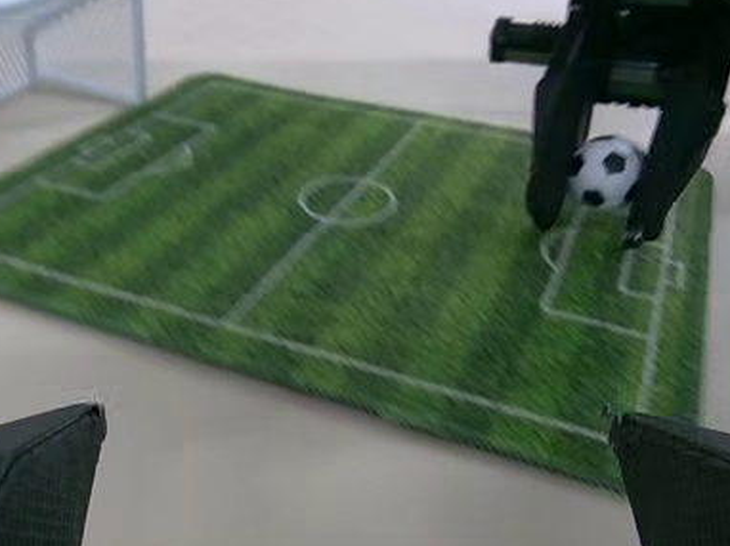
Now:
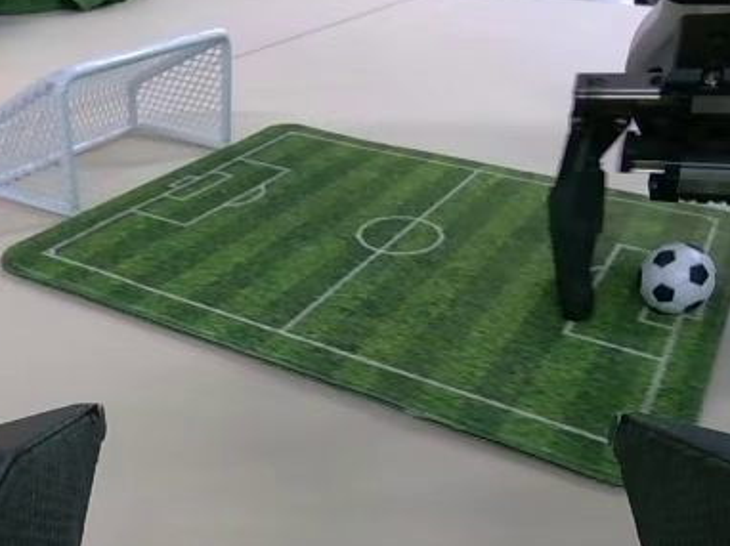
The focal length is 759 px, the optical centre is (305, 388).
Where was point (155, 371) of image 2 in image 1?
[82, 381]
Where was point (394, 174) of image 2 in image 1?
[331, 129]
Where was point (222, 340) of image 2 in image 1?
[159, 339]
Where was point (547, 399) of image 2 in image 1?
[536, 392]
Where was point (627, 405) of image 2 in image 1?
[623, 394]
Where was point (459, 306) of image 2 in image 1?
[423, 283]
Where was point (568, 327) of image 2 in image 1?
[545, 302]
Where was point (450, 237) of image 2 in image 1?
[402, 201]
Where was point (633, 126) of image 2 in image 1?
moved
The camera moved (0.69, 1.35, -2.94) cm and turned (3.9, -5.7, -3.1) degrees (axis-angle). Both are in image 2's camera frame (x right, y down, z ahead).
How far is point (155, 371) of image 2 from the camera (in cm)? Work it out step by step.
Same point in image 1: (82, 381)
Lens distortion: small
With the camera's turn undone = (82, 381) rotated by (-3.9, 5.7, 3.1) degrees = (161, 423)
Disparity in y = 423 - 371 = 52 px
Pixels from centre = 423 - 388 = 35 px
Depth = (focal length · move down - pixels from centre · move ahead) / disparity = (759 · 1.35 - 35 · (-2.94)) / 52 = (1024.65 - (-102.9)) / 52 = 1127.55 / 52 = 21.7 cm
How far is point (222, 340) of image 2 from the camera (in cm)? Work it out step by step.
Same point in image 1: (159, 339)
Lens distortion: small
With the camera's turn undone = (159, 339) rotated by (-3.9, 5.7, 3.1) degrees = (238, 385)
Disparity in y = 385 - 340 = 45 px
Pixels from centre = 385 - 388 = -3 px
Depth = (focal length · move down - pixels from centre · move ahead) / disparity = (759 · 1.35 - (-3) · (-2.94)) / 45 = (1024.65 - 8.82) / 45 = 1015.83 / 45 = 22.6 cm
